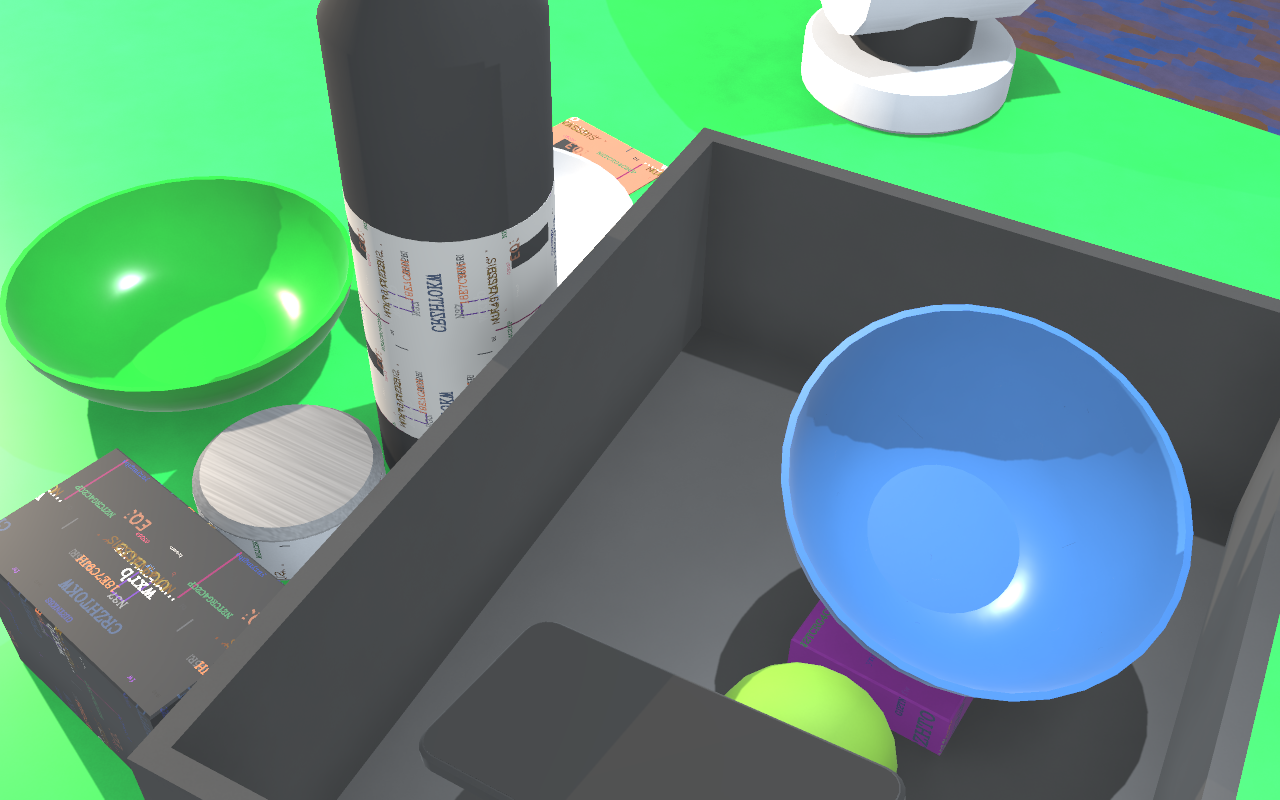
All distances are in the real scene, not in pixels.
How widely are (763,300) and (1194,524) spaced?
0.235 m

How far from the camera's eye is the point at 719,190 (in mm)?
685

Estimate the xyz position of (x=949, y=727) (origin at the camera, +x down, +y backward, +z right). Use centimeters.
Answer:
(12.9, -54.6, 12.2)

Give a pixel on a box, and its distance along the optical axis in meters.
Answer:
(122, 596), 0.515 meters

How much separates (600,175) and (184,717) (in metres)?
0.439

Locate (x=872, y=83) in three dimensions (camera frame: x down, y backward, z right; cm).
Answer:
(-20.0, -87.6, 14.7)

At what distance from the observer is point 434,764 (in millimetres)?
475

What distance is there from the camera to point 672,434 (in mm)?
688

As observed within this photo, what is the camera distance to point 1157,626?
52.1 cm

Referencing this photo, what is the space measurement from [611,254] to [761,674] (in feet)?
0.652

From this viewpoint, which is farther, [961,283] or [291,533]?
[961,283]

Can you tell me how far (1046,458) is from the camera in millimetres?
594

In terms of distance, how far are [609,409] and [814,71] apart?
35.3 centimetres

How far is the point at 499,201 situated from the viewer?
0.544 metres

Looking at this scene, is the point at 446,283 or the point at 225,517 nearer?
the point at 446,283

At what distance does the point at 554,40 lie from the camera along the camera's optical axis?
974 millimetres

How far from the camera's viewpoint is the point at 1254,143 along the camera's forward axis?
0.895m

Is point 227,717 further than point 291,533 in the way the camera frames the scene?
No
